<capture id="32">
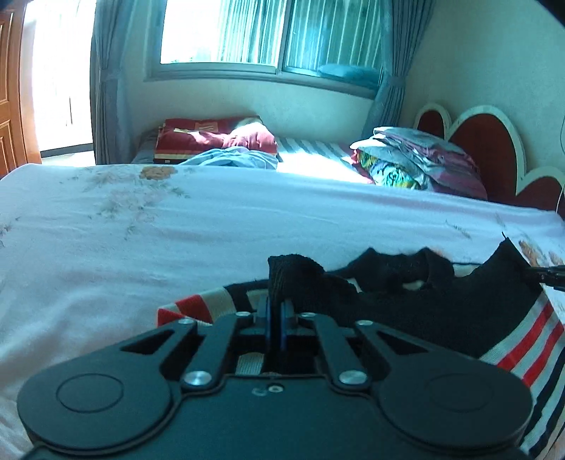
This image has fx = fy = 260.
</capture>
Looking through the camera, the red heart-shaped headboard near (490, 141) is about 43 inches away.
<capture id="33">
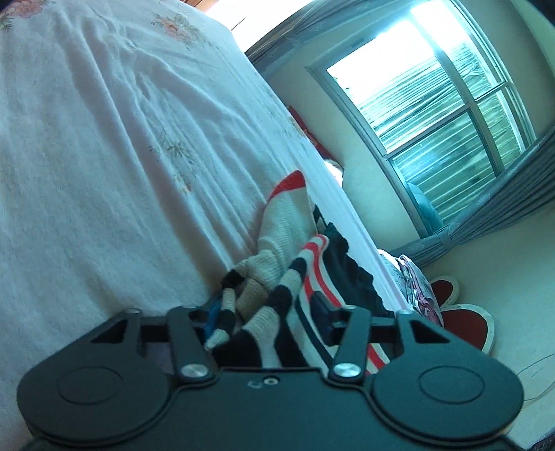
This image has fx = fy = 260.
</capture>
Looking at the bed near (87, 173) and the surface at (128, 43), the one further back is the surface at (128, 43).
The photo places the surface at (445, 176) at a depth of 69 inches.
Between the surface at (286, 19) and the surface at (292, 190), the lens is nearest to the surface at (292, 190).
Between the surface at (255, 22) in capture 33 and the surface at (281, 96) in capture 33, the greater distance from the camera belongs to the surface at (255, 22) in capture 33.
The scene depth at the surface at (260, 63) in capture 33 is 59 inches.
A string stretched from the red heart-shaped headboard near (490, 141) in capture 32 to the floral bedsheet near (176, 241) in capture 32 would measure 68 inches.
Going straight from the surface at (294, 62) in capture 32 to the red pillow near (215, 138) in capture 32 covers 36 inches.
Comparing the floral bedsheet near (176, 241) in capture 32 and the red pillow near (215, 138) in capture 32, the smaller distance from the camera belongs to the floral bedsheet.
